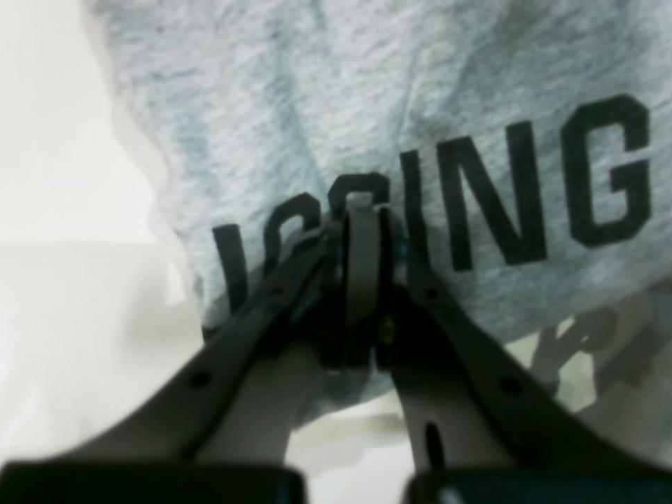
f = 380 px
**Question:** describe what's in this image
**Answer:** A dark gripper is over a piece of grey fabric with large dark lettering, lying on a pale surface.

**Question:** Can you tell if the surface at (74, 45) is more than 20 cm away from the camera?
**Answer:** no

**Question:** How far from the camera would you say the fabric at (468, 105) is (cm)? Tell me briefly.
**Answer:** The fabric at (468, 105) lies at roughly 11.8 cm from the camera.

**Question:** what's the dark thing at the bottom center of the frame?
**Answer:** the gripper's fingers

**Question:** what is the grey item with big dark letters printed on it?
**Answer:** a piece of fabric

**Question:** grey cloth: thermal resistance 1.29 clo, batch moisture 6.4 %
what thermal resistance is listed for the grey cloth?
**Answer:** It's listed as 1.29 clo.

